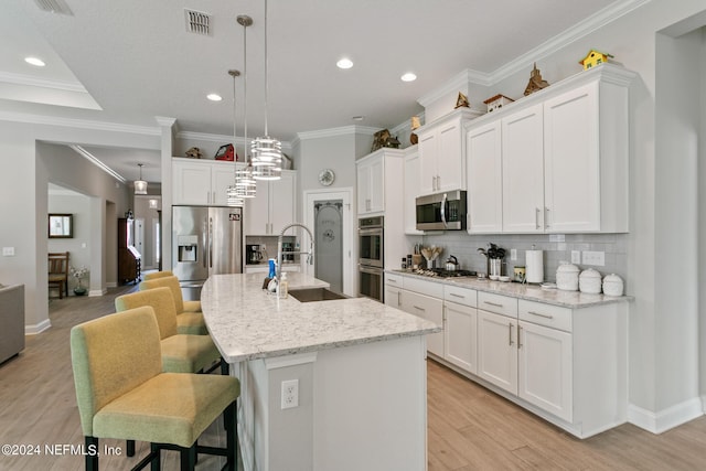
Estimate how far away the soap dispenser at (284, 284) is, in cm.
254.3
